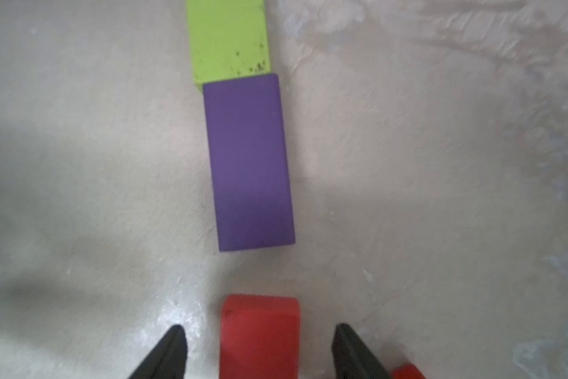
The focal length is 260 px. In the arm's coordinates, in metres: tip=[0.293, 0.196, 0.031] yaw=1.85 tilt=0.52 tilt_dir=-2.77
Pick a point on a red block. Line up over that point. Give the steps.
Red block: pixel (259, 347)
Spot straight below the gripper: (261, 339)
Offset right in the image ≈ -0.001 m
Offset up in the image ≈ -0.003 m
Image right, in the arm's axes = (cos(yaw), sin(yaw)) = (cos(1.85), sin(1.85)) = (-0.276, 0.961)
Image up, in the arm's axes = (-sin(yaw), cos(yaw)) = (-0.961, -0.276)
Move = offset right * image right + offset up * image up = -0.001 * (-0.276, 0.961) + (-0.003) * (-0.961, -0.276) = (0.003, 0.000) m
New position = tip + move = (0.293, 0.196) + (0.003, 0.000) = (0.296, 0.196) m
Distance to move = sqrt(0.003^2 + 0.000^2) = 0.003 m
Lined up already (within 0.02 m)? 0.003 < 0.02, so yes
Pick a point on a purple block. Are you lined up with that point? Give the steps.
Purple block: pixel (248, 161)
Spot straight below the gripper: (261, 339)
Offset right in the image ≈ -0.005 m
Offset up in the image ≈ 0.062 m
Image right, in the arm's axes = (cos(yaw), sin(yaw)) = (cos(1.85), sin(1.85)) = (-0.276, 0.961)
Image up, in the arm's axes = (-sin(yaw), cos(yaw)) = (-0.961, -0.276)
Move = offset right * image right + offset up * image up = -0.005 * (-0.276, 0.961) + 0.062 * (-0.961, -0.276) = (-0.058, -0.022) m
New position = tip + move = (0.293, 0.196) + (-0.058, -0.022) = (0.235, 0.174) m
Distance to move = sqrt((-0.058)^2 + (-0.022)^2) = 0.062 m
Lined up (within 0.02 m)? 0.062 >= 0.02, so no
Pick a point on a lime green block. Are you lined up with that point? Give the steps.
Lime green block: pixel (225, 21)
Spot straight below the gripper: (261, 339)
Offset right in the image ≈ -0.014 m
Offset up in the image ≈ 0.111 m
Image right, in the arm's axes = (cos(yaw), sin(yaw)) = (cos(1.85), sin(1.85)) = (-0.276, 0.961)
Image up, in the arm's axes = (-sin(yaw), cos(yaw)) = (-0.961, -0.276)
Move = offset right * image right + offset up * image up = -0.014 * (-0.276, 0.961) + 0.111 * (-0.961, -0.276) = (-0.103, -0.044) m
New position = tip + move = (0.293, 0.196) + (-0.103, -0.044) = (0.190, 0.152) m
Distance to move = sqrt((-0.103)^2 + (-0.044)^2) = 0.112 m
Lined up (within 0.02 m)? 0.112 >= 0.02, so no
